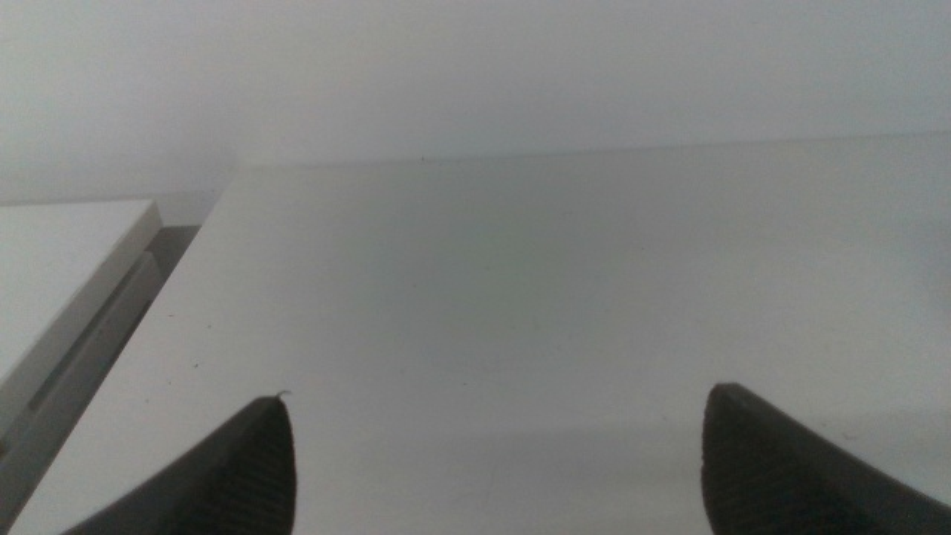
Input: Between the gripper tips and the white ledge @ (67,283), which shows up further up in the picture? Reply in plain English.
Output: The white ledge @ (67,283) is further up in the picture.
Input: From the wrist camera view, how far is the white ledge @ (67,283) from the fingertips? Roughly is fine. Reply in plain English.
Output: The white ledge @ (67,283) lies roughly 45 cm from the fingertips.
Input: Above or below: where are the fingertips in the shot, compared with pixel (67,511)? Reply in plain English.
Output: The fingertips appear above pixel (67,511) in the shot.
